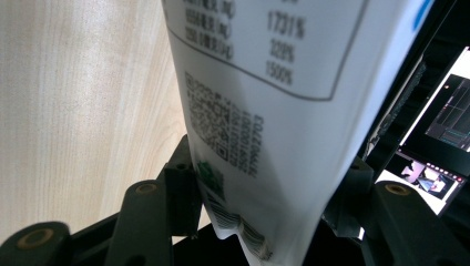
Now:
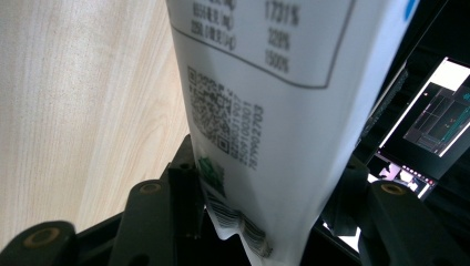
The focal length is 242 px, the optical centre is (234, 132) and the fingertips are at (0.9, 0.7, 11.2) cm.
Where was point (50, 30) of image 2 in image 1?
[62, 41]
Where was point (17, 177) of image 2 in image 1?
[36, 191]
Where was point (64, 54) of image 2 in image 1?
[77, 65]
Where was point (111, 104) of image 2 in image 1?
[124, 113]
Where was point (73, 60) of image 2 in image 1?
[85, 70]
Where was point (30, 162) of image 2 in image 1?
[48, 175]
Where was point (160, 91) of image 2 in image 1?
[172, 97]
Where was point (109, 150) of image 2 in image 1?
[124, 159]
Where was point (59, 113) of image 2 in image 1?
[74, 124]
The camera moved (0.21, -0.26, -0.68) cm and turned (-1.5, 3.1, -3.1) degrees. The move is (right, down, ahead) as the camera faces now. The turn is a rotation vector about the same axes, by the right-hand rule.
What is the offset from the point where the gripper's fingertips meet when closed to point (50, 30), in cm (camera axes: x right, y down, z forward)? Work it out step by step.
Match in image 1: (62, 41)
Lens distortion: small
With the camera's turn undone = (62, 41) rotated by (1.5, -3.1, 3.1) degrees = (45, 20)
Shift in y = 20 - 30 = -10 px
Pixels from centre = 20 - 132 = -112 px
Depth = (focal length * move down - pixels from centre * move ahead) / shift = (242 * (-0.26) - (-112) * (-0.68)) / (-10) = (-62.92 - 76.16) / (-10) = -139.08 / (-10) = 13.9 cm
Right of the camera = (x - centre x) * depth / focal length = (50 - 234) * 13.9 / 242 = -10.6 cm
Down from the camera = (y - centre y) * depth / focal length = (30 - 132) * 13.9 / 242 = -5.9 cm
From the fingertips = (right, down, depth) - fingertips = (-10.6, -5.9, 13.9) - (0.9, 0.7, 11.2) = (-11.5, -6.6, 2.7) cm
If I closed now, would that point be between the fingertips? no
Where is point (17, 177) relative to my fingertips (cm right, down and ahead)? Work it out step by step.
Match in image 1: (36, 191)
Lens distortion: small
With the camera's turn undone = (36, 191) rotated by (1.5, -3.1, 3.1) degrees = (11, 175)
Shift in x = 11 - 17 = -6 px, too small to triangulate
Depth ≈ 17.7 cm
Right of the camera ≈ -16.1 cm
Down from the camera ≈ 3.3 cm
From the fingertips = (right, down, depth) - fingertips = (-16.1, 3.3, 17.7) - (0.9, 0.7, 11.2) = (-17.0, 2.6, 6.5) cm
If I closed now, would that point be between the fingertips? no
